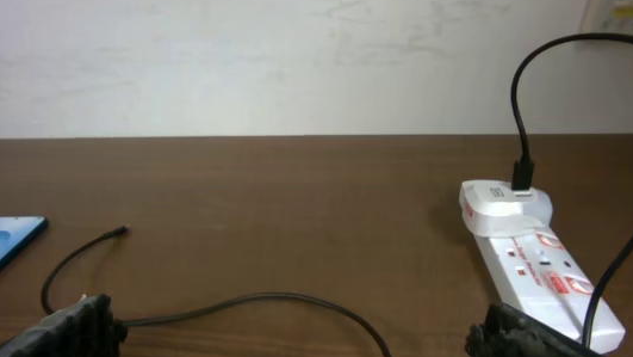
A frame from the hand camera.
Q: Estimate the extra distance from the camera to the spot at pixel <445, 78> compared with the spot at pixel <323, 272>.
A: 0.222 meters
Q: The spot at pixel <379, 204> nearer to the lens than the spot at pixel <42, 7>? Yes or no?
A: yes
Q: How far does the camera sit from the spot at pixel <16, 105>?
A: 0.630 meters
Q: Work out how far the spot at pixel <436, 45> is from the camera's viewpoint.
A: 0.555 meters
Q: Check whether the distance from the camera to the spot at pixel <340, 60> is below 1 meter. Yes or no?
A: yes
